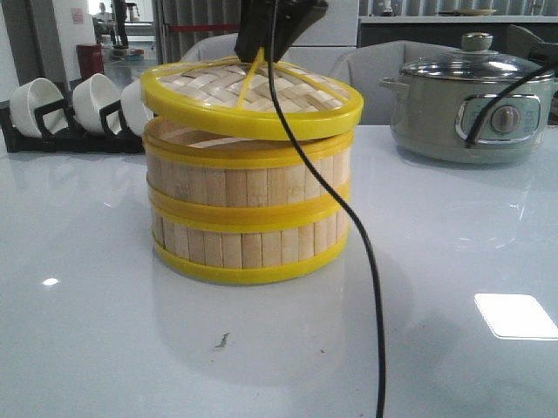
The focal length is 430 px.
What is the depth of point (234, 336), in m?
0.343
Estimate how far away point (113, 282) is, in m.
0.414
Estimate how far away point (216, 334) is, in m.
0.345
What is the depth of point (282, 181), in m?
0.371
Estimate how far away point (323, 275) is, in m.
0.421
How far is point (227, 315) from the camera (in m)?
0.366
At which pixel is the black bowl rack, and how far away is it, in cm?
(57, 131), 84.6 cm
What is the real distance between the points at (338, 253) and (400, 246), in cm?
7.3
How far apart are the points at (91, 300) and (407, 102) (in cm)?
55.7
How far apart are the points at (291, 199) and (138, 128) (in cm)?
46.4
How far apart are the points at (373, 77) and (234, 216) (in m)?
0.838
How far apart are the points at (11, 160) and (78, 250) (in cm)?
40.3
